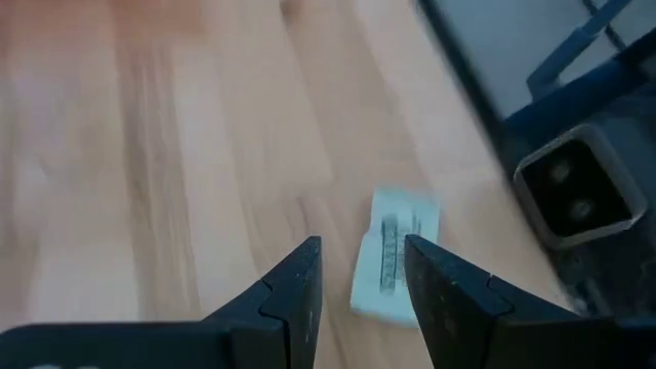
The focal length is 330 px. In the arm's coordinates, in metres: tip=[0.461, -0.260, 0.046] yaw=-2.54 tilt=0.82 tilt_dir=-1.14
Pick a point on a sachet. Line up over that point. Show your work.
Sachet: at (394, 251)
Where the gripper would land: (335, 273)
Offset right in the image ≈ 0.027 m
Offset up in the image ≈ 0.011 m
Image right, in the arm's axes = (cos(yaw), sin(yaw)) = (cos(-2.54), sin(-2.54)) = (-0.824, -0.566)
Image up, in the arm's axes = (-sin(yaw), cos(yaw)) = (0.566, -0.824)
Move = offset right * image right + offset up * image up = 0.027 * (-0.824, -0.566) + 0.011 * (0.566, -0.824) = (-0.016, -0.024) m
Goal = tip + move = (0.461, -0.260) + (-0.016, -0.024) = (0.445, -0.284) m
Distance to move = sqrt((-0.016)^2 + (-0.024)^2) = 0.029 m
Lined up before moving (within 0.02 m)? 0.029 >= 0.02, so no
